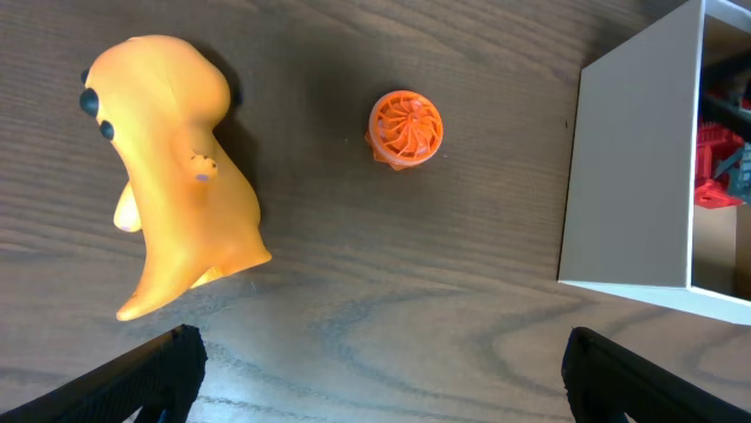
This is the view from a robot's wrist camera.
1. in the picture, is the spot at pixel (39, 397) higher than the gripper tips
No
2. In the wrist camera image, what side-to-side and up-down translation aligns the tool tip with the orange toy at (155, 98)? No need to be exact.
Left: 4 inches and up: 2 inches
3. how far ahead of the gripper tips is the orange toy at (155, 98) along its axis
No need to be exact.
5 inches
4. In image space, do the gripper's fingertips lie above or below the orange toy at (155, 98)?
Below
